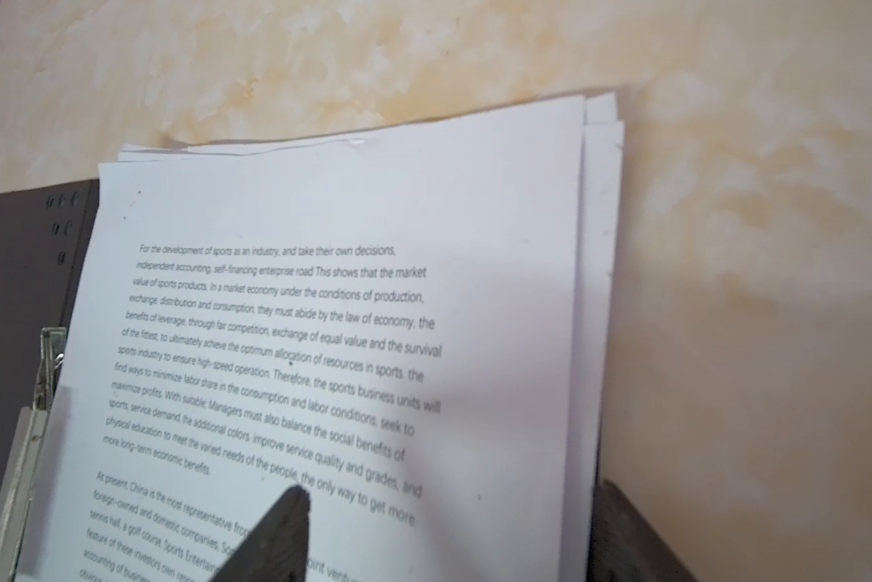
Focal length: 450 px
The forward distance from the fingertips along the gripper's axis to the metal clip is 3.9 centimeters.
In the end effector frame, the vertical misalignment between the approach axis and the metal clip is 7.9 centimeters down.
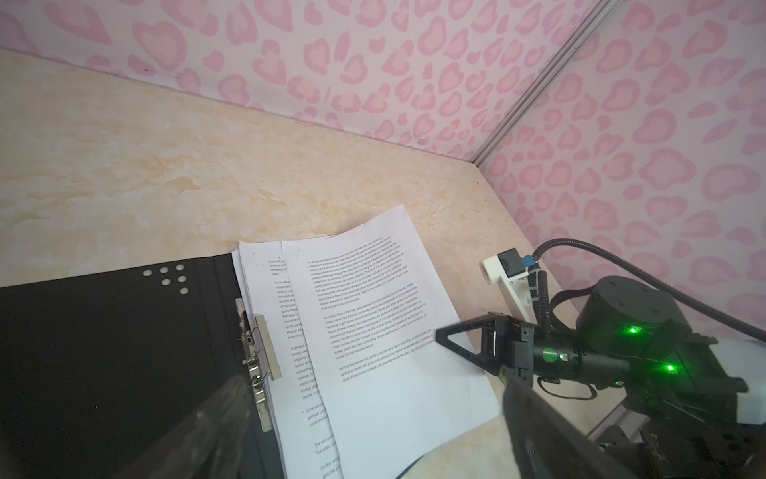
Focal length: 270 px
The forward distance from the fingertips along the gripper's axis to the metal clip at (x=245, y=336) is 16.3 centimeters.
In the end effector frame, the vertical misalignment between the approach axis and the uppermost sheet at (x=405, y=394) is 24.1 centimeters down.
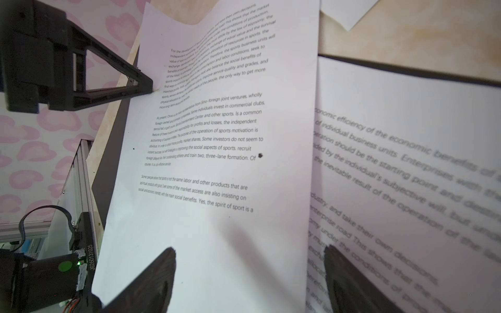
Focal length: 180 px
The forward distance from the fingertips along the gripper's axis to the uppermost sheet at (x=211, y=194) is 4.9 centimeters.
